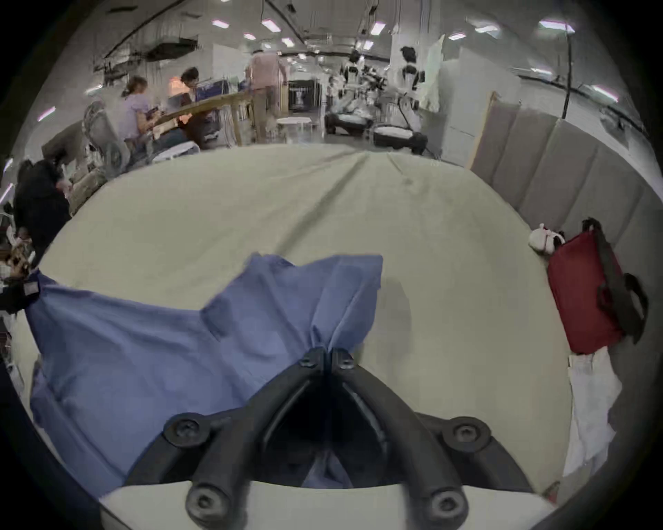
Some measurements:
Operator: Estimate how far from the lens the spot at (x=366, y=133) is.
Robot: 2.784 metres.
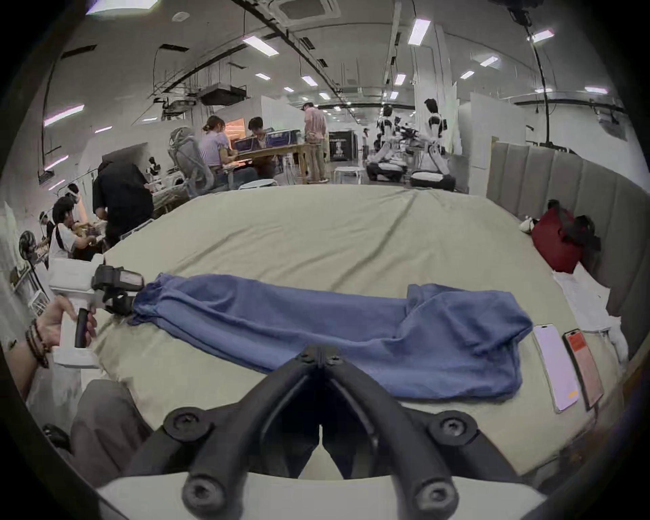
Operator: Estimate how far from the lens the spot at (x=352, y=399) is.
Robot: 0.063 metres.
